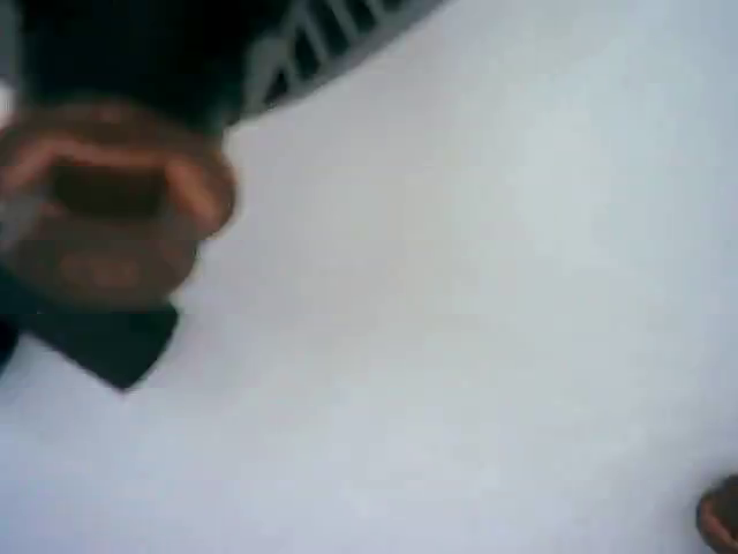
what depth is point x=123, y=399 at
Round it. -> ~0.21 m
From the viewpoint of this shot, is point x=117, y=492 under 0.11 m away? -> no
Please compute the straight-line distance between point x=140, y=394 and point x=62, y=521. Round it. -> ~0.05 m
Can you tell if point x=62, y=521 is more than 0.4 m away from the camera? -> no
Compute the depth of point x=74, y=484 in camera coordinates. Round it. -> ~0.19 m
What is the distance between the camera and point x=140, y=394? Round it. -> ~0.21 m
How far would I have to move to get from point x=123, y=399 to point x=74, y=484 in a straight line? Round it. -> ~0.03 m
